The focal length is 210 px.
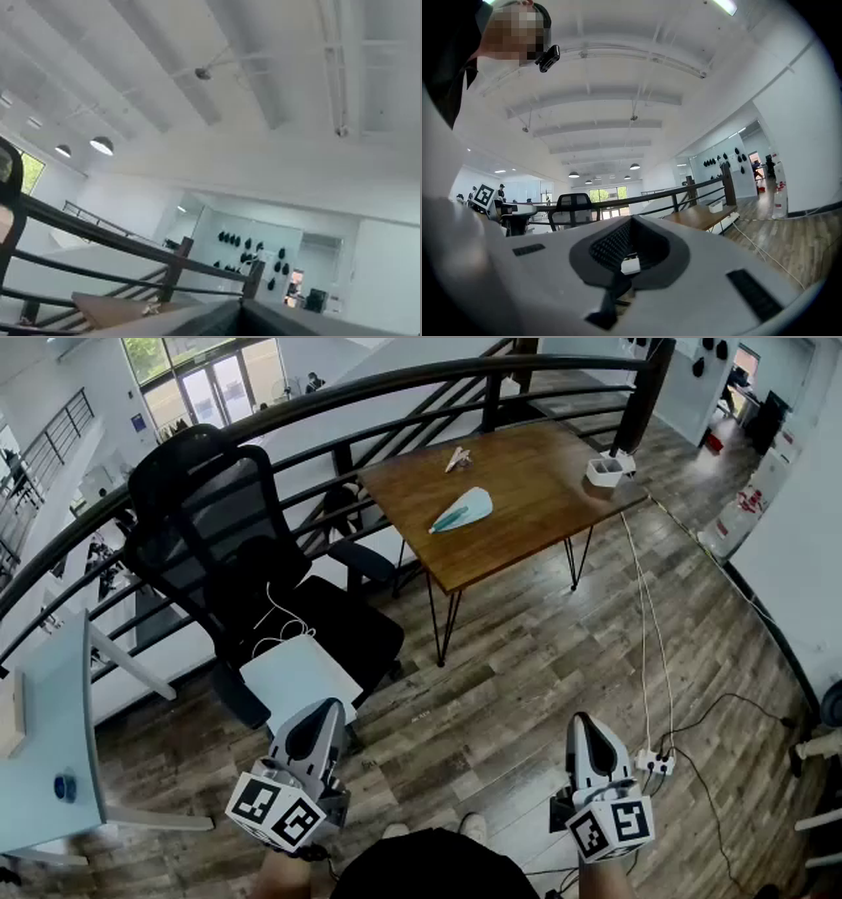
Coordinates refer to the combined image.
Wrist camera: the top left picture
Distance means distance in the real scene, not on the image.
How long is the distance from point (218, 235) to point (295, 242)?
2.007 metres

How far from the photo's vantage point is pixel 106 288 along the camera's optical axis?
2452 mm

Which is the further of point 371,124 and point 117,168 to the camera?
point 117,168

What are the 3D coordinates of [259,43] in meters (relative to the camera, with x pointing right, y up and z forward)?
(0.631, 1.702, 2.660)

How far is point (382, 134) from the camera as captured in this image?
247.5 cm

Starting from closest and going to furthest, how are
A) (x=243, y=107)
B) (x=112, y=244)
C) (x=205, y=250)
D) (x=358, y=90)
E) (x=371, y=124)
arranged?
(x=112, y=244) → (x=358, y=90) → (x=371, y=124) → (x=243, y=107) → (x=205, y=250)

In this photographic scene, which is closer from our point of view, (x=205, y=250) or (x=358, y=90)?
(x=358, y=90)

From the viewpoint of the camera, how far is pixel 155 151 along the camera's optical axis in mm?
5348

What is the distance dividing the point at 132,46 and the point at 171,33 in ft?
2.760

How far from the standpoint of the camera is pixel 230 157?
155.49 inches

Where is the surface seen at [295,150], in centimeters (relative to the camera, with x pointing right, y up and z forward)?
(137.4, 31.0, 328.3)

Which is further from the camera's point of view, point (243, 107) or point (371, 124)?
point (243, 107)

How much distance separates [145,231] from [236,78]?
338.6cm

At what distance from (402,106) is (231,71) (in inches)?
98.11

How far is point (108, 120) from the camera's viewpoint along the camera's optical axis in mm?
5514

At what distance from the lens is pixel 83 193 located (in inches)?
272.20

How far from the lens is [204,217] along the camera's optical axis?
5558 mm

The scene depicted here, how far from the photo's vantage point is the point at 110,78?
4.250 m

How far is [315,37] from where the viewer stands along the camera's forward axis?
2.195 meters

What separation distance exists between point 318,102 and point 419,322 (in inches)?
124.97

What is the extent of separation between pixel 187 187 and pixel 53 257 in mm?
2567

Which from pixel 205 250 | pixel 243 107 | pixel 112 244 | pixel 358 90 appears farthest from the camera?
pixel 205 250

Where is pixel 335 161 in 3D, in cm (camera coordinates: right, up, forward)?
(182.5, 12.8, 280.8)
